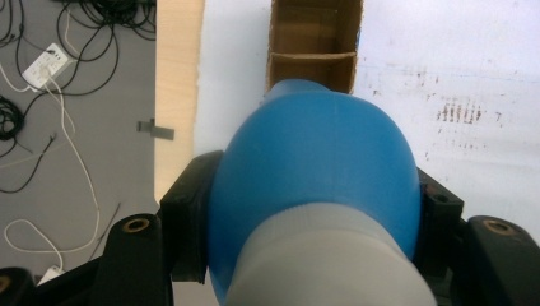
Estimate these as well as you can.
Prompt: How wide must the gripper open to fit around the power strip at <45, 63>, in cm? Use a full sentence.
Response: The real-world width of the power strip at <45, 63> is close to 10.7 centimetres.

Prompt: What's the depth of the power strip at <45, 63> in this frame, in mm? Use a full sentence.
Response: The distance between the lens and the power strip at <45, 63> is 1166 millimetres.

